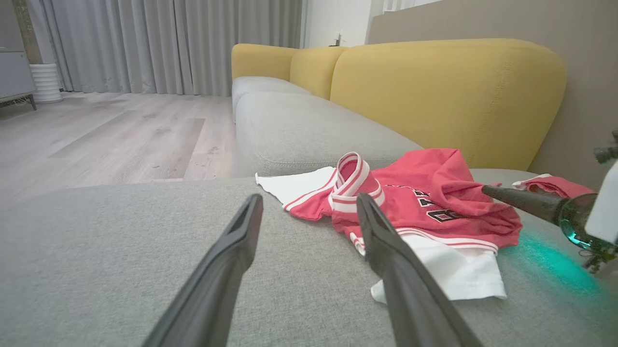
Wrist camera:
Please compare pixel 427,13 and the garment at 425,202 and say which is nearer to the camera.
The garment at 425,202.
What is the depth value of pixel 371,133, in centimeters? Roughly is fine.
76 cm.
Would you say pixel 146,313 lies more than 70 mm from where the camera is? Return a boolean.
True
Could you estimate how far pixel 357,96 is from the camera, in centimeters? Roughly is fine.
124 cm.
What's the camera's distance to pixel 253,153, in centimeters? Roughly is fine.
62 cm.
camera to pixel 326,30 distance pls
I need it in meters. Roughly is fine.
2.36 m.
